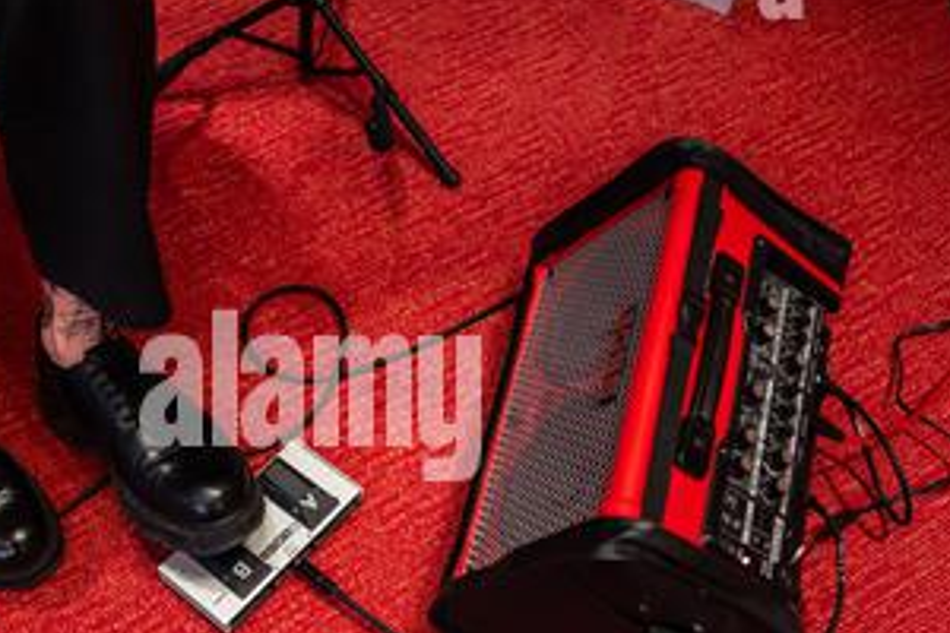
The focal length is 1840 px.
Query: The amplifier speaker grille length, in metres? Return JSON.
Result: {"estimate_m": 0.35}
Query: What's the camera depth reading for the amplifier speaker grille, in metres? Return JSON.
Result: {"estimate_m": 1.58}
Query: What's the span of the amplifier handle along its longest direction, in metres? Return JSON.
Result: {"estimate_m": 0.17}
